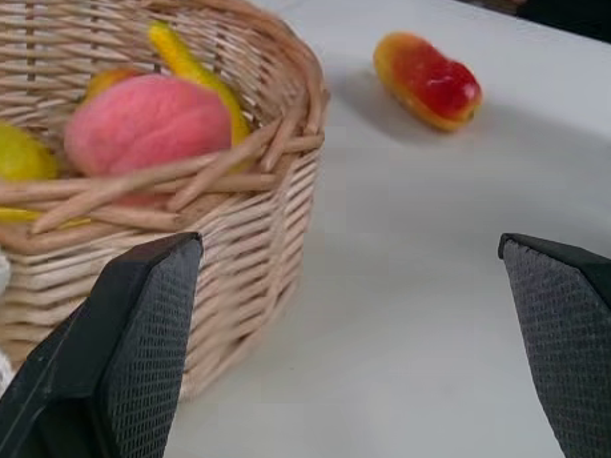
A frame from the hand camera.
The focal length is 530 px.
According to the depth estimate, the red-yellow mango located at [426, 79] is 372 mm from the camera.
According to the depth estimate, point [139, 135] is 200 mm from the camera.
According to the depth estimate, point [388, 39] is 412 mm from the camera.
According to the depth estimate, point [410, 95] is 383 mm from the camera.
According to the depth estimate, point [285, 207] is 179 mm from the camera.
